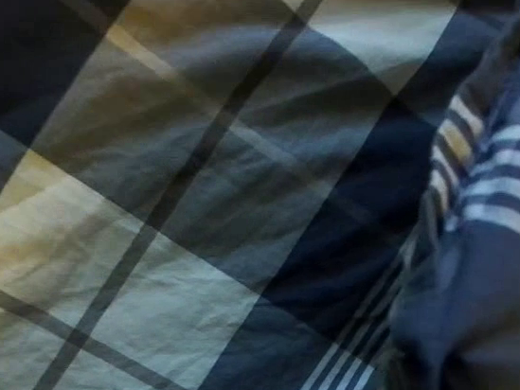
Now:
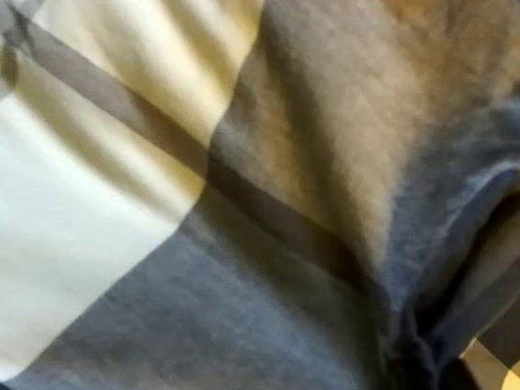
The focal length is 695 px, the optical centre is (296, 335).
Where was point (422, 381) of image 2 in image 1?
on the gripper
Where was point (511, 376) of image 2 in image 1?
out of view
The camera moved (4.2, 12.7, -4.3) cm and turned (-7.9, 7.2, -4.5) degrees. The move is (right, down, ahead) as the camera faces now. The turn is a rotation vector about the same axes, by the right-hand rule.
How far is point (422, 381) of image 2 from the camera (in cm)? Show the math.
Same point in image 1: it moves with the camera, so can't triangulate
Depth by eye ~ 15.3 cm
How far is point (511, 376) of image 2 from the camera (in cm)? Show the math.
Same point in image 1: out of view, so can't triangulate
Depth by eye ~ 70.0 cm
